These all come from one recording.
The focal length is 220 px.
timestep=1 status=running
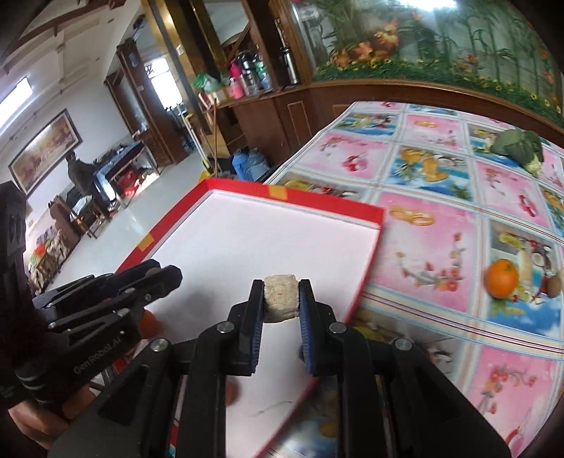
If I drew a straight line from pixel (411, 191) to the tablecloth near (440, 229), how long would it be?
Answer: 6.9 centimetres.
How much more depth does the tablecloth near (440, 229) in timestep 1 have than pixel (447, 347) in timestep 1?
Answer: 7.4 centimetres.
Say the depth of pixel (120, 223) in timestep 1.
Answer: 247.9 centimetres.
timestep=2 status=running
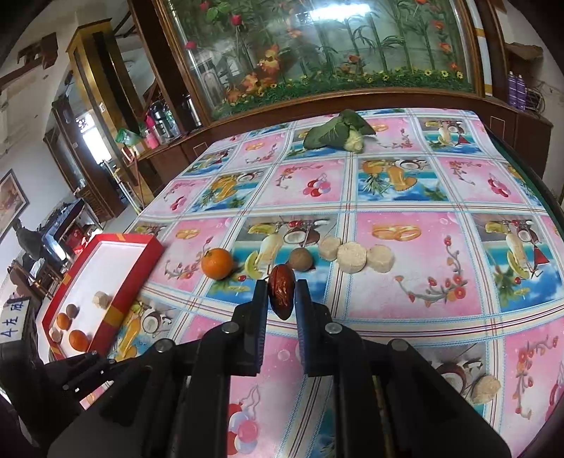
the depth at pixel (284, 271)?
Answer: 12.5 centimetres.
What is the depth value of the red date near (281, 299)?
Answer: 11.6 centimetres.
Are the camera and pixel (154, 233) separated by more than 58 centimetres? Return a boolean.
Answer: False
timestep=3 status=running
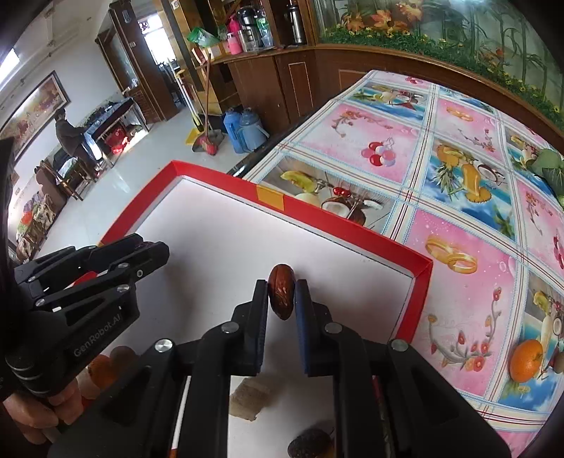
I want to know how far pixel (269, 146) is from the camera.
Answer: 24.6 centimetres.
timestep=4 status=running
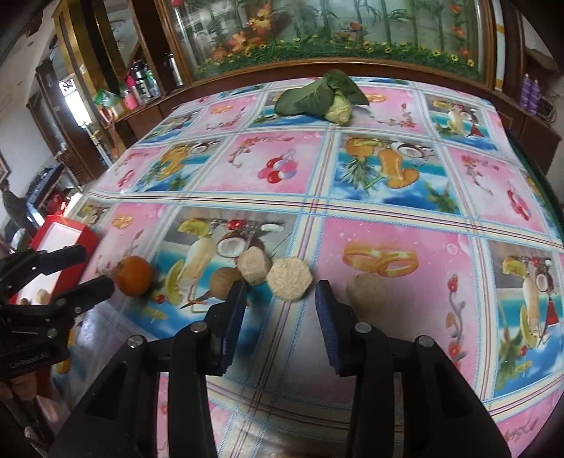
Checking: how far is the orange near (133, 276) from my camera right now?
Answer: 14.0 centimetres.
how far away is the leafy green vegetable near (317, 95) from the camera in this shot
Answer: 25.4 centimetres.
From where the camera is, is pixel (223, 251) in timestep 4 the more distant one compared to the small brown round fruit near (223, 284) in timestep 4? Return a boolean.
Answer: True
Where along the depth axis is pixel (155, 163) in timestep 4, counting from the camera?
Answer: 31.4 centimetres.
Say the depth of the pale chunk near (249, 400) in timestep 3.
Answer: 9.0 centimetres.
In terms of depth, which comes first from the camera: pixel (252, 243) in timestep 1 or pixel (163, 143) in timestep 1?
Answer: Pixel (252, 243) in timestep 1.
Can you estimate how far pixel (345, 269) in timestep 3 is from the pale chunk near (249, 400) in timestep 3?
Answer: 10.5 centimetres.
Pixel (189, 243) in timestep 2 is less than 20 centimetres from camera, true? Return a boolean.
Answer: False
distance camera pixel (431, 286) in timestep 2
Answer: 14.9 centimetres.
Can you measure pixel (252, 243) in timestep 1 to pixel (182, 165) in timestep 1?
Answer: 345.6 centimetres.
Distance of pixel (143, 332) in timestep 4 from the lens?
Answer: 13.3 centimetres.
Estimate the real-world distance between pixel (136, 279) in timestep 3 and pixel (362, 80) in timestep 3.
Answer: 48.0 centimetres.
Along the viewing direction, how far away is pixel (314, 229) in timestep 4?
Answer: 16.3 centimetres.
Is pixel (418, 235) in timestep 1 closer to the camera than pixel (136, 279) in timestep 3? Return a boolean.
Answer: False
